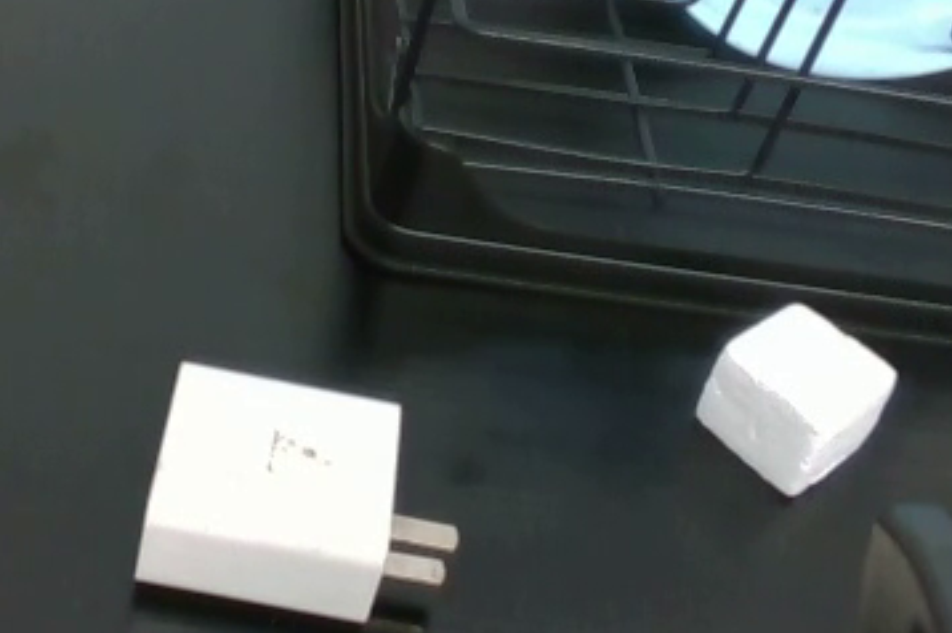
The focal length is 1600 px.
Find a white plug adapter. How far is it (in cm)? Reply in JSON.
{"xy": [277, 474], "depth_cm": 34.7}
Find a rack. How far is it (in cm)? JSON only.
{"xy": [615, 128], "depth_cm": 49.7}
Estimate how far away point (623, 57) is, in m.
0.49
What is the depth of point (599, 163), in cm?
47.5
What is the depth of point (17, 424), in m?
0.38
